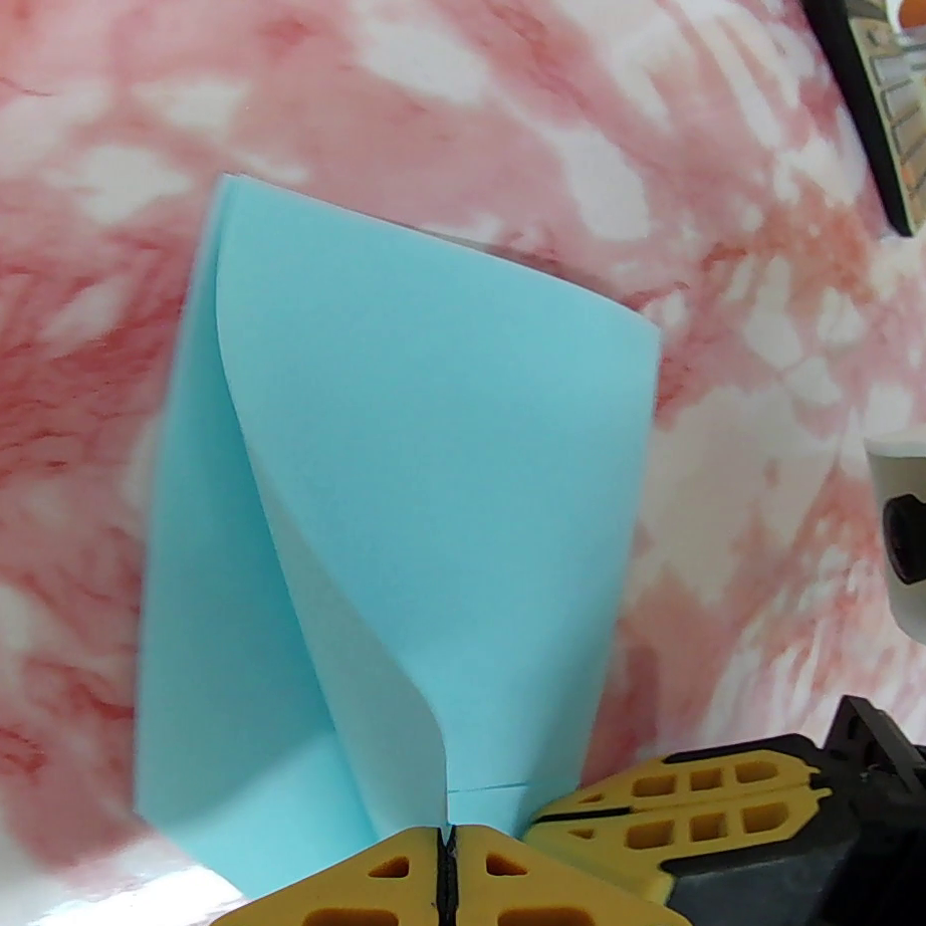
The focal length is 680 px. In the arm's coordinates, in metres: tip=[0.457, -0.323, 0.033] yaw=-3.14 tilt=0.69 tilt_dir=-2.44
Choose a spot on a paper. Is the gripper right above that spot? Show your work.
Paper: at (441, 452)
Going straight down, the gripper lands at: (330, 772)
Gap right in the picture ≈ 0.021 m
Gap up in the picture ≈ 0.056 m
Picture right, in the arm's axes = (cos(yaw), sin(yaw)) = (cos(-3.14), sin(-3.14)) = (-1.000, -0.002)
Picture up, in the arm's axes = (-sin(yaw), cos(yaw)) = (0.002, -1.000)
Move = gap right × picture right + gap up × picture up = 0.021 × (-1.000, -0.002) + 0.056 × (0.002, -1.000) = (-0.021, -0.056) m
Target = tip + move = (0.457, -0.323) + (-0.021, -0.056) = (0.436, -0.379) m
Distance to move = √((-0.021)² + (-0.056)²) = 0.060 m
Lined up (within 0.02 m)? 0.060 ≥ 0.02, so no
